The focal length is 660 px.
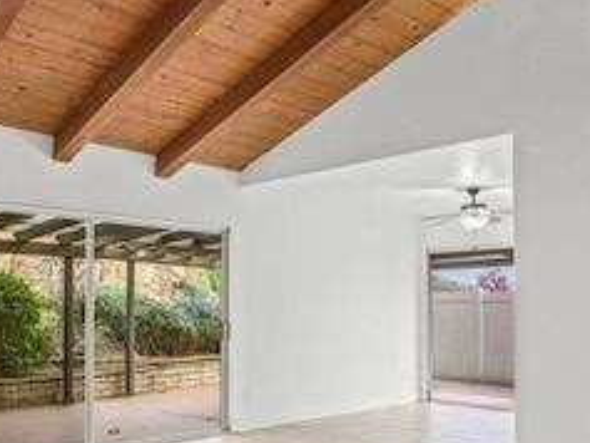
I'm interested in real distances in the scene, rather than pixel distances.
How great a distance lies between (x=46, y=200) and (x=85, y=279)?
748 millimetres

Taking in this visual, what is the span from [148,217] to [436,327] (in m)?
6.51

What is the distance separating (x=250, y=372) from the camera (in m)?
6.81

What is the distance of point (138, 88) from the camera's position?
492cm

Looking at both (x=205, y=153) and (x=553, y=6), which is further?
(x=205, y=153)

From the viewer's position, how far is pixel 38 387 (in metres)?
7.42

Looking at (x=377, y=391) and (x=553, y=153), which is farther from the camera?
(x=377, y=391)

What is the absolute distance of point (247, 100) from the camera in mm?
5403

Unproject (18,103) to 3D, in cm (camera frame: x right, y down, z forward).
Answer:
(-212, -87, 507)

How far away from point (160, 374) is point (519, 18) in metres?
6.03

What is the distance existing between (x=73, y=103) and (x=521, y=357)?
3.85 meters

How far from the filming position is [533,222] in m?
4.73

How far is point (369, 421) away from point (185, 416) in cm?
210

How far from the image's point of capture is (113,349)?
761 cm

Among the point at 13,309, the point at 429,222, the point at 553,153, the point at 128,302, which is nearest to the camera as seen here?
the point at 553,153

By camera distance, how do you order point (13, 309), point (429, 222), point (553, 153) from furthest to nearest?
point (429, 222)
point (13, 309)
point (553, 153)

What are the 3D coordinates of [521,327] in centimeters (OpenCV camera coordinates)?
(156, 77, 470)

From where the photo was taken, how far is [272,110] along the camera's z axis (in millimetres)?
6081

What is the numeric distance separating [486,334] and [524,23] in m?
6.71

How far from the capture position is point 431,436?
6395mm

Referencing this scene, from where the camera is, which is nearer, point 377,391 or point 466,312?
point 377,391

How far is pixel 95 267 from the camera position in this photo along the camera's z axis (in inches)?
228

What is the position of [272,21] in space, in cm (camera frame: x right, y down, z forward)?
(-19, -136, 494)
